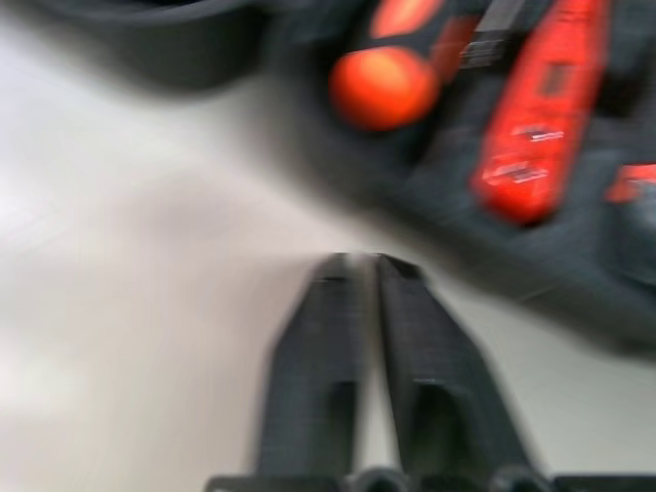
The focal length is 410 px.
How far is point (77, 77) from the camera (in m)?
0.118
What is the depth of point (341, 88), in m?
0.097
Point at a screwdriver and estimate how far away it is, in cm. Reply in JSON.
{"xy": [534, 135], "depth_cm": 9.5}
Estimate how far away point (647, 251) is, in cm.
8.9
